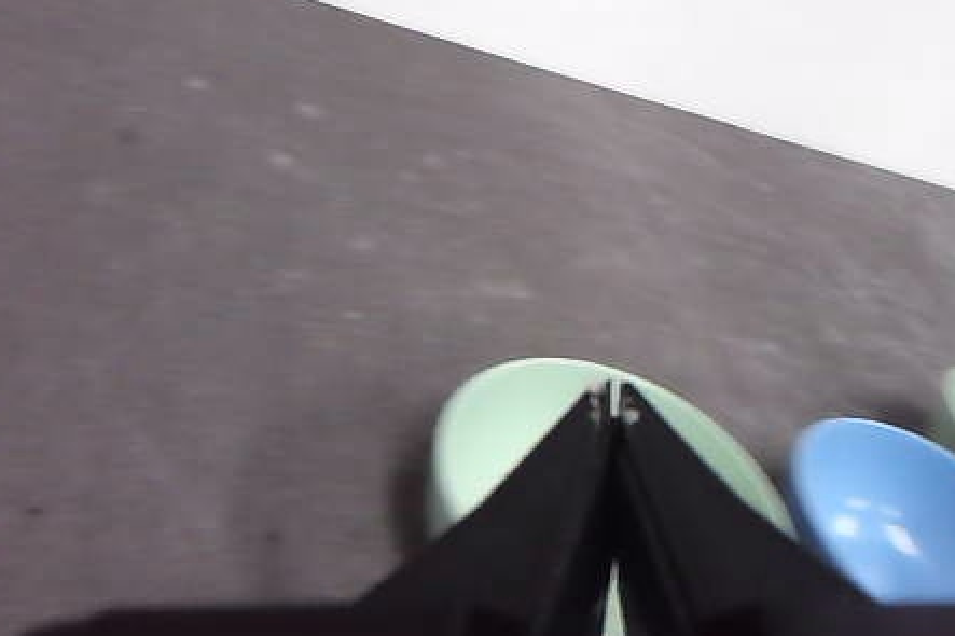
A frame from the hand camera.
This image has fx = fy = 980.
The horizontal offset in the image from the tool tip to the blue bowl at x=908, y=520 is 144 mm to the right.
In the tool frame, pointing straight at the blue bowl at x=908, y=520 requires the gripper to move down.
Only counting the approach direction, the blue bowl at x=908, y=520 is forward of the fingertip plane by 279 mm.
